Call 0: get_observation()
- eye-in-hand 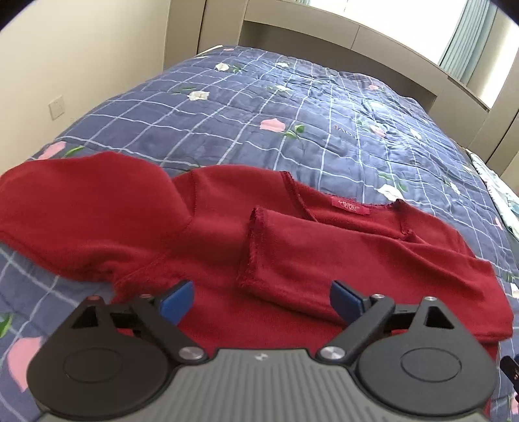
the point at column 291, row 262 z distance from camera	203 millimeters
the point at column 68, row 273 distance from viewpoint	154 millimeters
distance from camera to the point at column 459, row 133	1282 millimeters
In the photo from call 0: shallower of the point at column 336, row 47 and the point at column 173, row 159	The point at column 173, row 159
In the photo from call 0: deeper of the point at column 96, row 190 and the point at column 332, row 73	The point at column 332, row 73
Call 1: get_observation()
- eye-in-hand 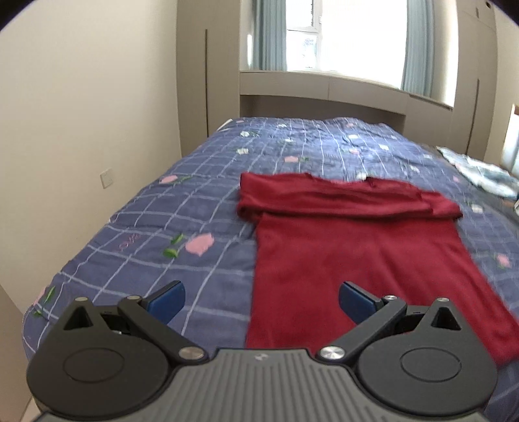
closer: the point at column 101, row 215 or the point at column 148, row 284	The point at column 148, row 284
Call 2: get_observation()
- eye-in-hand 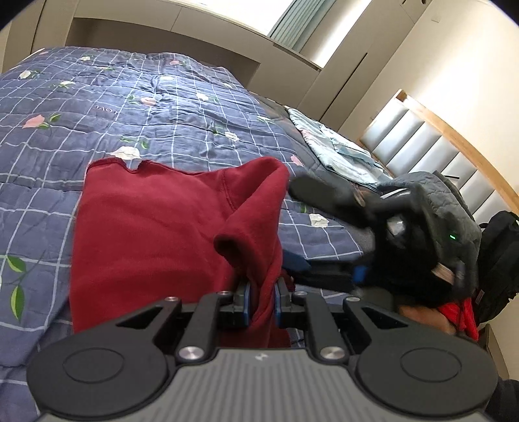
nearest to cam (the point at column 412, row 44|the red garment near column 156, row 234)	The red garment near column 156, row 234
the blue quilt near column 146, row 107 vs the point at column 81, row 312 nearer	The point at column 81, row 312
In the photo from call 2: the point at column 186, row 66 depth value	804 millimeters
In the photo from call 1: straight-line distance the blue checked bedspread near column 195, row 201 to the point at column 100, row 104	1131 millimeters
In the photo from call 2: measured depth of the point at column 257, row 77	1555 millimeters
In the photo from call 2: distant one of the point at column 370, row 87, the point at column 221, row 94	The point at column 370, row 87
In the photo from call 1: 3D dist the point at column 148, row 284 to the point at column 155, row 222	156 millimeters
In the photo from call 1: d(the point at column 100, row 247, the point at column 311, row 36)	2624 millimeters
